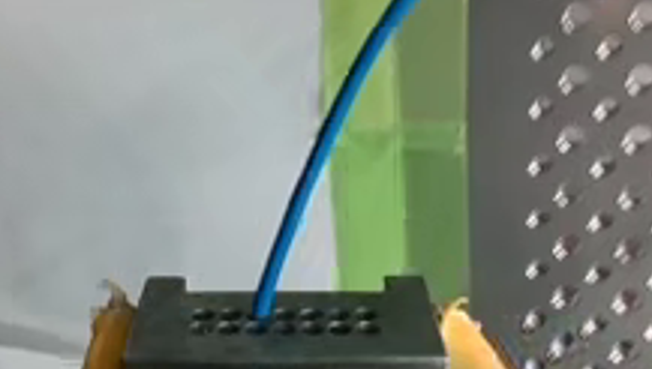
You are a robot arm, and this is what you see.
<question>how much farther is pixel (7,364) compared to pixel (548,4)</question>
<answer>about 137 mm</answer>
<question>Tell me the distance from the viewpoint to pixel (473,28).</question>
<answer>about 305 mm</answer>
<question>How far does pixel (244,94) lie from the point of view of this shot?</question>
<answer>about 339 mm</answer>
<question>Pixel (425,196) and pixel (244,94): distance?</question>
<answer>about 77 mm</answer>
